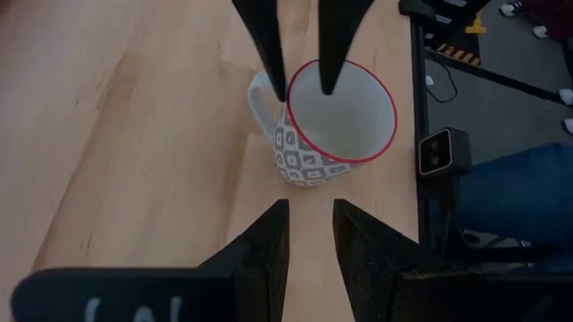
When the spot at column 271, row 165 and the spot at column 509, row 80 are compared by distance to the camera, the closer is the spot at column 271, row 165.
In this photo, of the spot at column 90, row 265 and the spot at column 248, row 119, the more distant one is the spot at column 248, row 119.
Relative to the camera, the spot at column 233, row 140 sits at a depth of 0.29 m.
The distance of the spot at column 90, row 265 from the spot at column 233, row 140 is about 0.16 m.
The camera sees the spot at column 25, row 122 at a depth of 0.25 m.
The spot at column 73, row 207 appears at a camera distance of 0.24 m.
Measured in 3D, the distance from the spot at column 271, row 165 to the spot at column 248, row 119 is 0.05 m.
